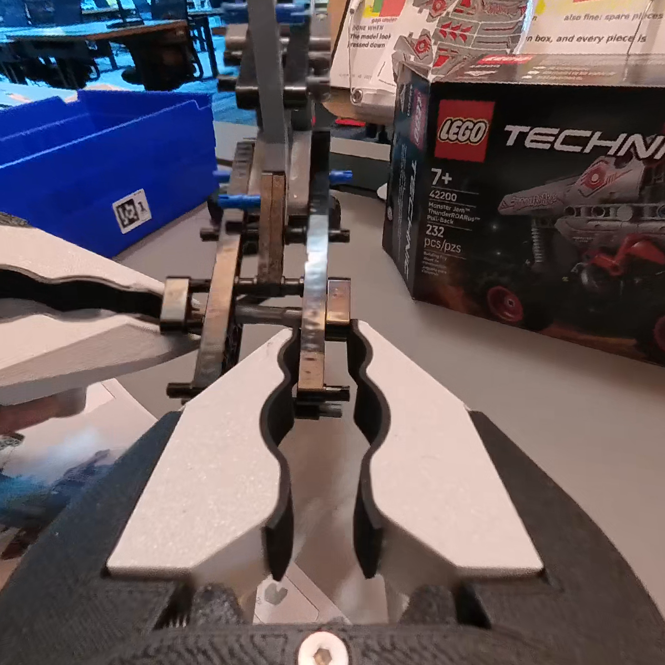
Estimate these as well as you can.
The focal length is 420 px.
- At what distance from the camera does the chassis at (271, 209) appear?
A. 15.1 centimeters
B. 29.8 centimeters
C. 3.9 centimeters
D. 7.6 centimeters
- A
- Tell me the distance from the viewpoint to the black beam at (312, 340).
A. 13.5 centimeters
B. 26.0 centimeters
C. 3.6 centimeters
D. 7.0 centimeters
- A
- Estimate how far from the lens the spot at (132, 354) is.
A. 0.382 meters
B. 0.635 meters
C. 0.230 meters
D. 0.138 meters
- D
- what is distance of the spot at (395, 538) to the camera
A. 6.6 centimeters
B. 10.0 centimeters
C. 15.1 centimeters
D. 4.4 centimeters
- A
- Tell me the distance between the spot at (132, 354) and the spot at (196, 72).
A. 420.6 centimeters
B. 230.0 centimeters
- A
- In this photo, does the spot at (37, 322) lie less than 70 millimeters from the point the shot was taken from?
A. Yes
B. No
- B
